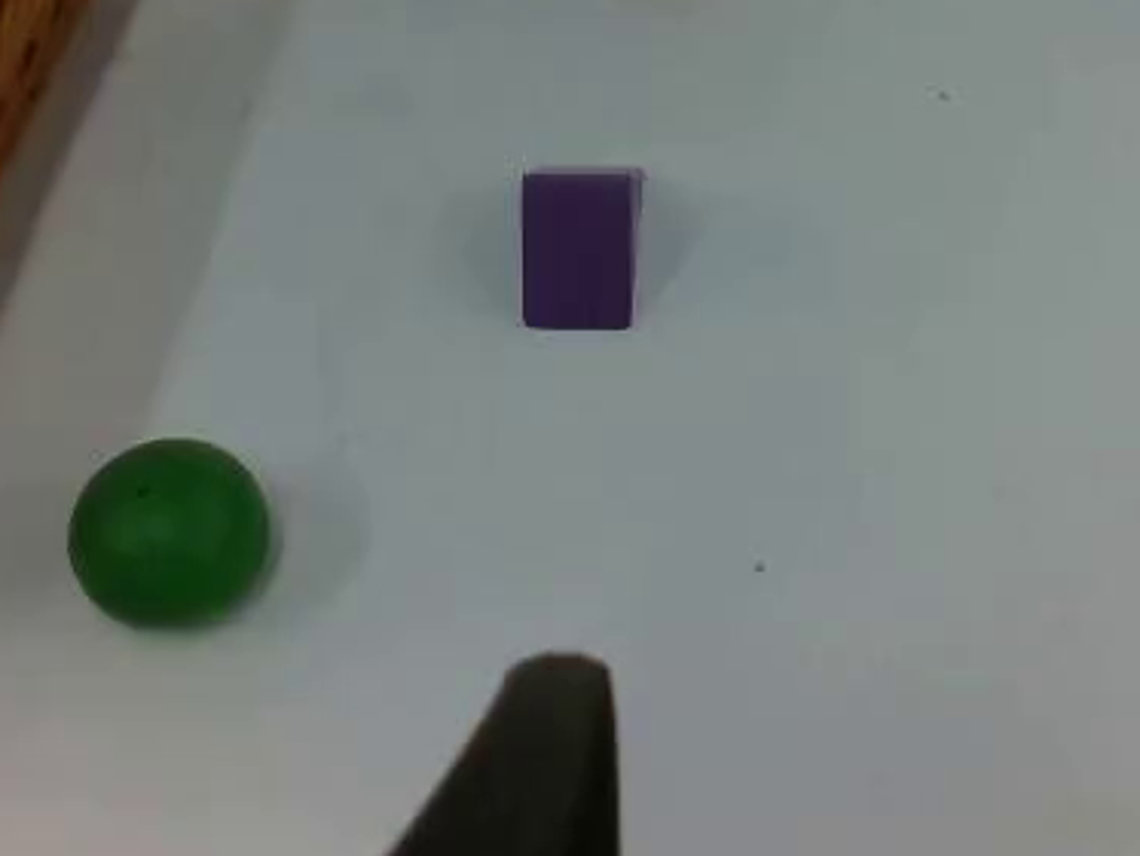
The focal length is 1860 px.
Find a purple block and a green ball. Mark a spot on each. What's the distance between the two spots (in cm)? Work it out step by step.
Purple block: pixel (582, 212), depth ≈ 48.4 cm
Green ball: pixel (172, 521), depth ≈ 41.9 cm
Gap in the image plane ≈ 11.3 cm
Depth gap = 48.4 − 41.9 = 6.5 cm
Total distance = √(gap in the image plane² + depth gap²) = √(11.3² + 6.5²) = 13.0 cm
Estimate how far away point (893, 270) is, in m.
0.51
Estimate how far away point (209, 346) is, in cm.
49.7
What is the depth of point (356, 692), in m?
0.43
